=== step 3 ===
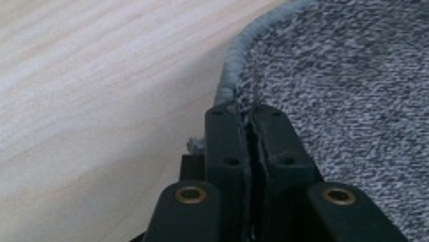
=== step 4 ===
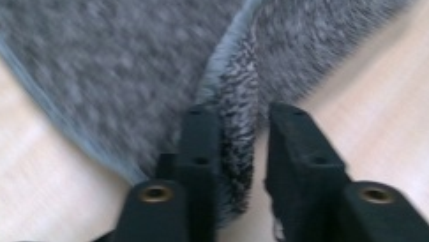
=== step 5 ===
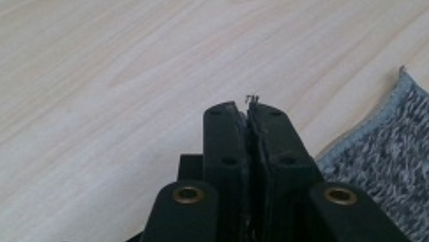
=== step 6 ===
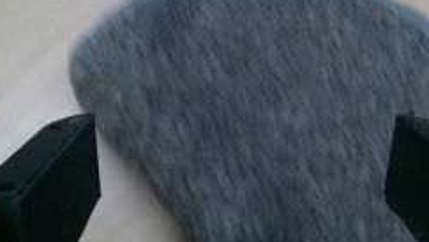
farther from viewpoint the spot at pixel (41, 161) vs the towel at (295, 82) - the towel at (295, 82)
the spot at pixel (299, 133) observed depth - 16.1 centimetres
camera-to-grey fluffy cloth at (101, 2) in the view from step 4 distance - 17.9 centimetres
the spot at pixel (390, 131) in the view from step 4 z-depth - 15.5 centimetres
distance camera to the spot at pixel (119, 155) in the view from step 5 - 16.3 centimetres
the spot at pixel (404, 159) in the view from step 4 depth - 14.9 centimetres
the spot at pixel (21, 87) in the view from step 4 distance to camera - 15.5 centimetres
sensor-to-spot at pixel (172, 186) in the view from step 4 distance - 7.4 centimetres
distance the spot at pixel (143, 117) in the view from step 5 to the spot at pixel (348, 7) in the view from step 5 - 11.4 centimetres
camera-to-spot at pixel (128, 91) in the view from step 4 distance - 15.7 centimetres
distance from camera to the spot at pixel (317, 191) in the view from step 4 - 7.7 centimetres
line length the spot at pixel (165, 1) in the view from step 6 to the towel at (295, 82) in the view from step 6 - 7.3 centimetres
